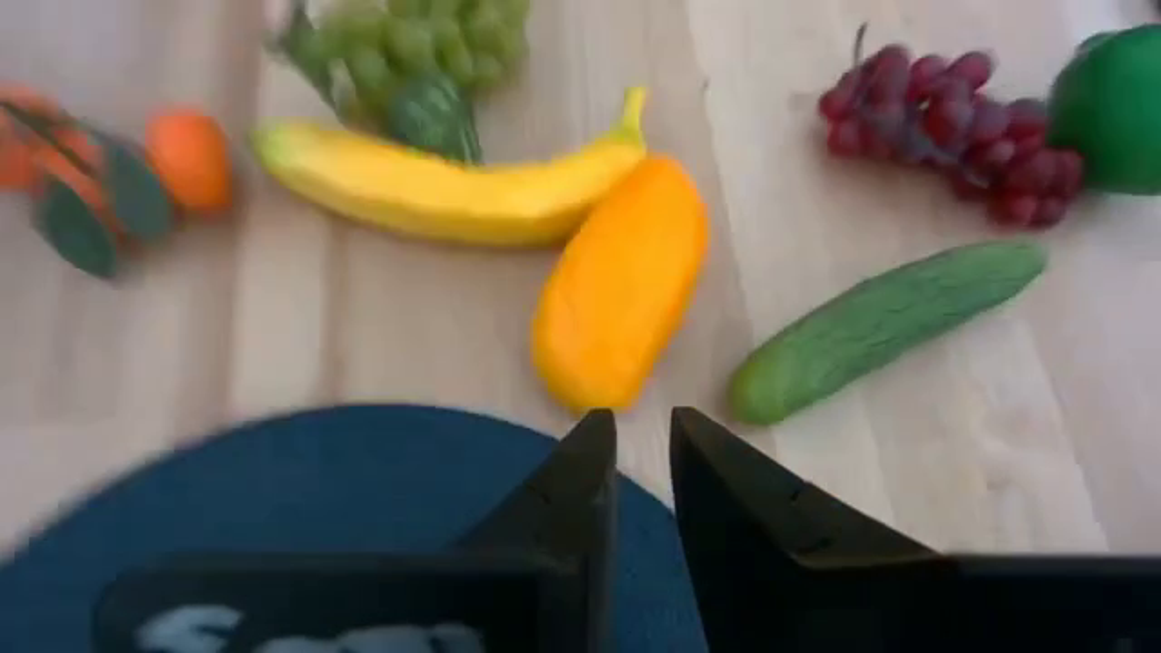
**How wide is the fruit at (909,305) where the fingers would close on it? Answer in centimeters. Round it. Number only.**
3

